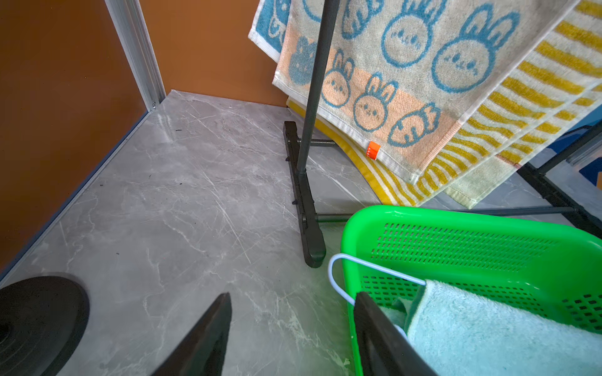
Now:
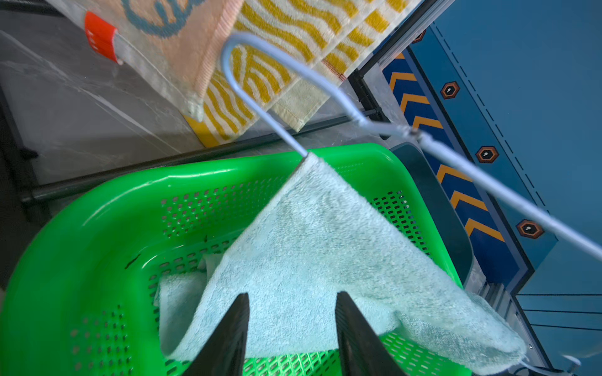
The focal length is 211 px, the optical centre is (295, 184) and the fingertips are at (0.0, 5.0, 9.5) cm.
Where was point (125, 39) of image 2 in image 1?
[382, 150]
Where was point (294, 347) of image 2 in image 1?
out of view
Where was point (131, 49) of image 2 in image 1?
[383, 153]
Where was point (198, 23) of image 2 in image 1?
[428, 140]
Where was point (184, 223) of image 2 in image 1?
[385, 249]
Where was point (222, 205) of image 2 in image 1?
[411, 241]
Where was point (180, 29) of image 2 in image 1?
[415, 143]
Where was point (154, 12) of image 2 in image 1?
[403, 138]
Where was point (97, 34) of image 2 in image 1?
[372, 148]
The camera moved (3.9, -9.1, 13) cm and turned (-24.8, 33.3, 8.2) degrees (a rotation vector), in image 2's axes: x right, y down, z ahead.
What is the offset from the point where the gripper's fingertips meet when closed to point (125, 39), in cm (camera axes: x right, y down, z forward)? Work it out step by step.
Match in image 1: (382, 150)
Lens distortion: small
Corrected for the turn = (382, 150) rotated by (24.8, -33.3, -8.2) degrees = (243, 40)
Shift in x = 243 − 125 = 118 px
Pixels from centre = 243 − 295 = -52 px
Depth = (focal length × move right − pixels from centre × move ahead) / shift = (211 × 3.9 − (-52) × 13) / 118 = (822.9 − (-676)) / 118 = 1498.9 / 118 = 12.7 cm
Right of the camera ≈ -10.2 cm
Down from the camera ≈ -8.2 cm
From the fingertips = (right, down, depth) − fingertips = (-10.2, -8.2, 12.7) − (0.0, 5.0, 9.5) = (-10.2, -13.2, 3.2) cm
Between the fingers? no
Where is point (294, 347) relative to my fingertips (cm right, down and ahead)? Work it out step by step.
Match in image 1: out of view, so can't triangulate
Depth ≈ 21.3 cm
Right of the camera ≈ 0.0 cm
Down from the camera ≈ 15.4 cm
From the fingertips = (right, down, depth) − fingertips = (0.0, 15.4, 21.3) − (0.0, 5.0, 9.5) = (0.0, 10.4, 11.8) cm
Between the fingers? no
